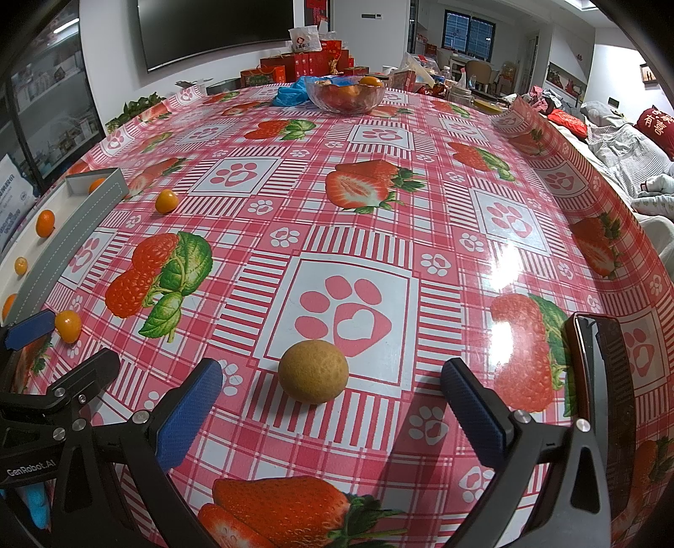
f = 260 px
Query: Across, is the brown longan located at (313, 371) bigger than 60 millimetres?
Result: No
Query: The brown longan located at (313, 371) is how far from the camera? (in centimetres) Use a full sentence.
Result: In camera coordinates, the brown longan located at (313, 371) has a depth of 9.0 centimetres.
